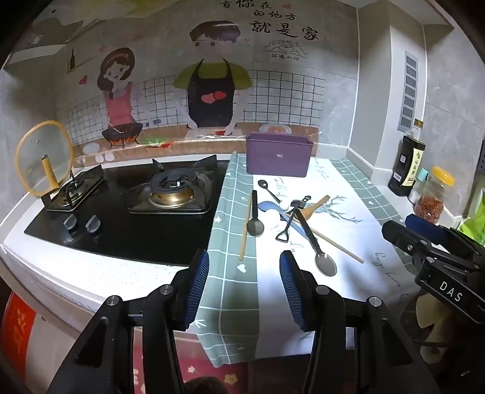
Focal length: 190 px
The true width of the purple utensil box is 0.181 meters.
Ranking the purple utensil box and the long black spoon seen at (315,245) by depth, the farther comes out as the purple utensil box.
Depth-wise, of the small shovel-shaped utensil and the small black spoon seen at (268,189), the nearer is the small shovel-shaped utensil.
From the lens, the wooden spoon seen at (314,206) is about 0.406 meters away.
